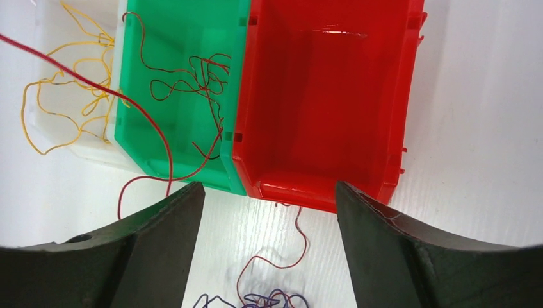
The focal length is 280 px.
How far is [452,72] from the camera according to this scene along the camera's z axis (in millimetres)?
236

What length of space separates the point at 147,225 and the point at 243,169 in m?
0.14

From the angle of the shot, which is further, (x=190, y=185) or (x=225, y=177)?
(x=225, y=177)

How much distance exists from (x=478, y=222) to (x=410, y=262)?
22.2cm

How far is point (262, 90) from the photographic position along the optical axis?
0.23 meters

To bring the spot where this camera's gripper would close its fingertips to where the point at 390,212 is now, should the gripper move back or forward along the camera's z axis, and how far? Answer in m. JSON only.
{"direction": "back", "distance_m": 0.051}

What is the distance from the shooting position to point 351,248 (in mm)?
114

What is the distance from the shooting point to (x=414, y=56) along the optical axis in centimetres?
17.8

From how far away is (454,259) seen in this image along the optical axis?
50 mm

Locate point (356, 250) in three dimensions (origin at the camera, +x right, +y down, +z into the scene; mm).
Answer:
(34, 37, 108)

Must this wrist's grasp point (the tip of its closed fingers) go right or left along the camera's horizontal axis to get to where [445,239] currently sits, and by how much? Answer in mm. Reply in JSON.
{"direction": "right", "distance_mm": 48}

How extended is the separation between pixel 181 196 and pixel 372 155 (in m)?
0.17

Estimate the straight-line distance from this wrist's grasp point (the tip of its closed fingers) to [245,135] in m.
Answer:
0.07

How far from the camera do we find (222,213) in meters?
0.31

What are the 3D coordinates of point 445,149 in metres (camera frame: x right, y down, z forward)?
(0.153, -0.005, 0.240)

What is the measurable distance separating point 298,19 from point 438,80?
134 mm

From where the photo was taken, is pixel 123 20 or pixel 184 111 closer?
pixel 123 20

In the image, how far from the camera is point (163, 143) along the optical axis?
301 millimetres

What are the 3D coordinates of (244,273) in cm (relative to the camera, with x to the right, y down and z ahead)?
(-2.8, 13.0, 30.3)

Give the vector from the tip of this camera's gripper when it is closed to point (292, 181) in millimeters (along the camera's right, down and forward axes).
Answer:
(22, 7, 93)

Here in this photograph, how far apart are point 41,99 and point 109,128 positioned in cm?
9.9

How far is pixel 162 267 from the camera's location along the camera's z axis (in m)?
0.09

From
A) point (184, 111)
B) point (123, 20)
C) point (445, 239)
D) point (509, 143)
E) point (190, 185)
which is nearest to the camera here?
point (445, 239)

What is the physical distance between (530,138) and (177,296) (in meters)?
0.28

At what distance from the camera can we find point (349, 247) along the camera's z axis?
0.12m

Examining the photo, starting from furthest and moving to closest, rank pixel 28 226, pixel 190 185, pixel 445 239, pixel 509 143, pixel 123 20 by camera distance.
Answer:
pixel 28 226, pixel 123 20, pixel 509 143, pixel 190 185, pixel 445 239

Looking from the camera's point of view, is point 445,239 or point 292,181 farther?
point 292,181
